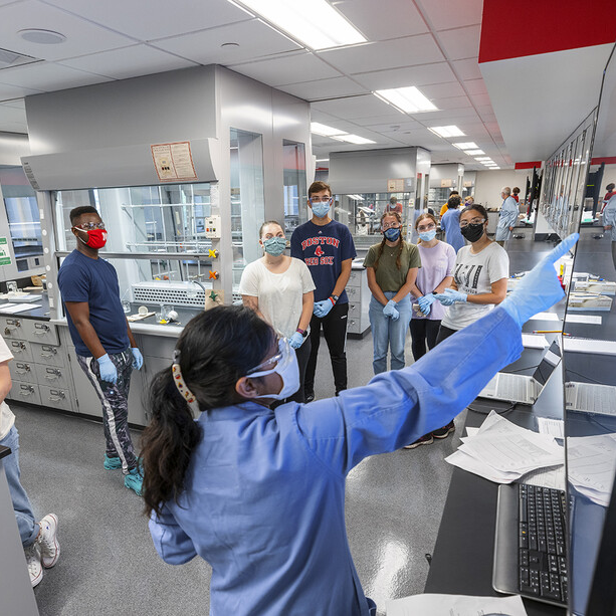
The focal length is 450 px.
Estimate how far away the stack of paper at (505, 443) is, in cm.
147.7
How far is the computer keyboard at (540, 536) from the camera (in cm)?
107.0
